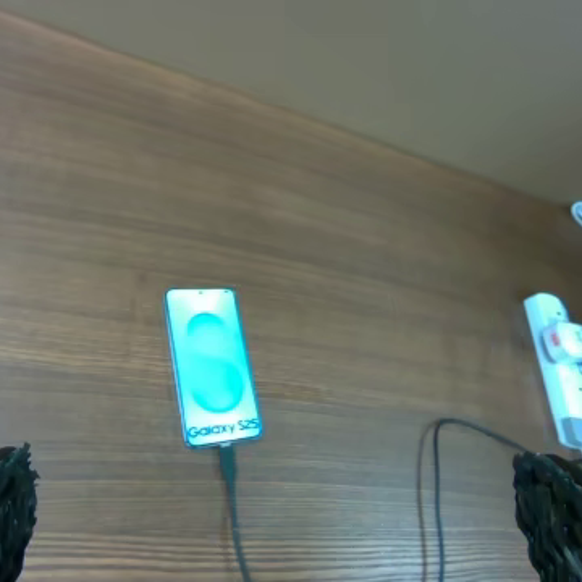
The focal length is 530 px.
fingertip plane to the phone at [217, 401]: 29.5 cm.
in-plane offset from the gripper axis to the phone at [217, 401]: Left by 5.9 cm, then down by 21.2 cm.
